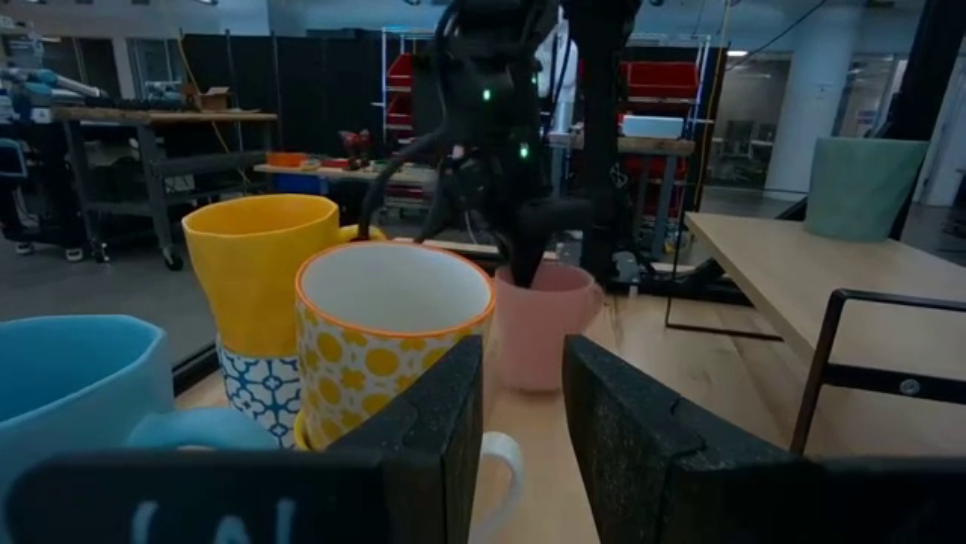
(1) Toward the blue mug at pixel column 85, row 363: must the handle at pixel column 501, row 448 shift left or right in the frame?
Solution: left
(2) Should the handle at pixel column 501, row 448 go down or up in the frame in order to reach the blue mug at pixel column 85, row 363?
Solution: up
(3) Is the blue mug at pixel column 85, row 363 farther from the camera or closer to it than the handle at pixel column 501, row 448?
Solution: closer
